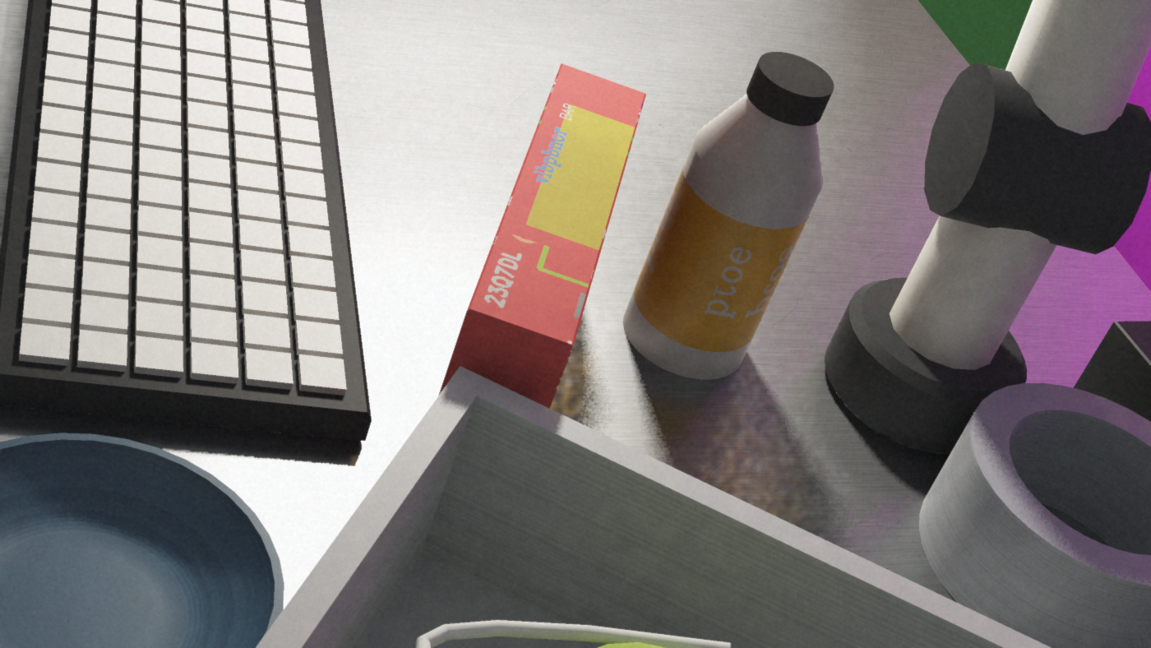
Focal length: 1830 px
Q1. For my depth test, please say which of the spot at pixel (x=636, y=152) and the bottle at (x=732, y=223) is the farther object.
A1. the spot at pixel (x=636, y=152)

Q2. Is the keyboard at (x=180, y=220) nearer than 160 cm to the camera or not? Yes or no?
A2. yes

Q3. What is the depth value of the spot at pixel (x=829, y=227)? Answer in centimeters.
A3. 85.8 cm

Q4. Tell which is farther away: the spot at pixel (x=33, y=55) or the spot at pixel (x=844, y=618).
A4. the spot at pixel (x=33, y=55)

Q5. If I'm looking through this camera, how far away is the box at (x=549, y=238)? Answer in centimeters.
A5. 61.7 cm

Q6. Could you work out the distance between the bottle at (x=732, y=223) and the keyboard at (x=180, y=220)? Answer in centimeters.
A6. 20.8 cm

